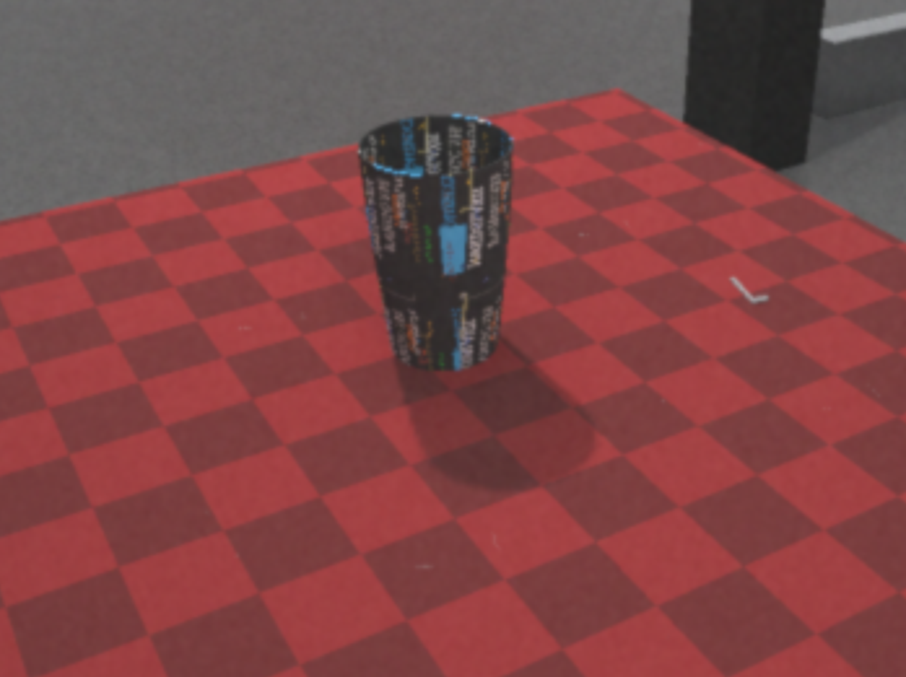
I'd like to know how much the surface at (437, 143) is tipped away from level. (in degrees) 87
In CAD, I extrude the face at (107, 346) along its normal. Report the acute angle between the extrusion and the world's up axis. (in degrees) 0
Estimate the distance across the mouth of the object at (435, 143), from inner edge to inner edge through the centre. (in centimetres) 9.4
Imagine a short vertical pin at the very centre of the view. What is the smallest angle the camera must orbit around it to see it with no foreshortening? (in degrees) 32
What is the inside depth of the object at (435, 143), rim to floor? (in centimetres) 14.2
